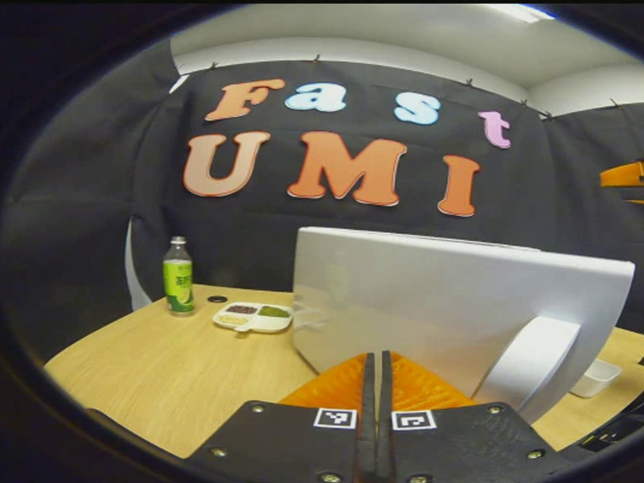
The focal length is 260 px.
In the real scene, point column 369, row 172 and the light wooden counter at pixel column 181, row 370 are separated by 87.5 centimeters, point to point.
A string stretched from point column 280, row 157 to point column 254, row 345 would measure 72.5 centimeters.
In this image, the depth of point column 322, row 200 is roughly 90.3 centimeters.
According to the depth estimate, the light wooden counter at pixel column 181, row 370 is 30.5 centimeters from the camera.
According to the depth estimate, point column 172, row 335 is 41.8 centimeters from the camera.
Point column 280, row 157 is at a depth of 89.4 centimeters.
